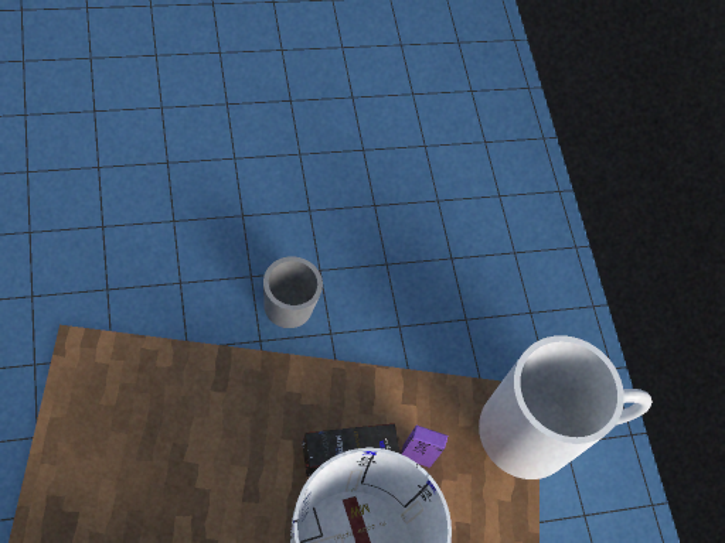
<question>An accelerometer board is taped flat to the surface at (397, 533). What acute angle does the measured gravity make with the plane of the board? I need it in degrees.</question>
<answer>90°</answer>
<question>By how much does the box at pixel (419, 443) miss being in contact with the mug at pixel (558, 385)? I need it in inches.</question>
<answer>1.6 inches</answer>
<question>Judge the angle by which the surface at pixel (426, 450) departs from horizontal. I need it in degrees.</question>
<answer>89°</answer>
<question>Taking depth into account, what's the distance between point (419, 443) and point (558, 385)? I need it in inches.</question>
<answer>5.1 inches</answer>
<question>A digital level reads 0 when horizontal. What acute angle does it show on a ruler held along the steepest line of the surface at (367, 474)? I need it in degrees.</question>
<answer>85°</answer>
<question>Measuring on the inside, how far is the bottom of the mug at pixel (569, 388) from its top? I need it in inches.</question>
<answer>3.8 inches</answer>
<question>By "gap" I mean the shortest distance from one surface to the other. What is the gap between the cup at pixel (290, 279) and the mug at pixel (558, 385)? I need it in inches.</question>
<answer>6.0 inches</answer>
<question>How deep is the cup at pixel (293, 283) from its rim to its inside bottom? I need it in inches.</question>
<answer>1.6 inches</answer>
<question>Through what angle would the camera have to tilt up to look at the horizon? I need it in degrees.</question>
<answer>62°</answer>
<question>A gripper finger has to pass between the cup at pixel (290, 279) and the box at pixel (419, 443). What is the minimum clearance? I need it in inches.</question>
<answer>4.8 inches</answer>
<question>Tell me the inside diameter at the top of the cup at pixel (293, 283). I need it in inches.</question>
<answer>1.5 inches</answer>
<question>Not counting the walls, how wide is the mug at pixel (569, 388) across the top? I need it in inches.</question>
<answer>2.8 inches</answer>
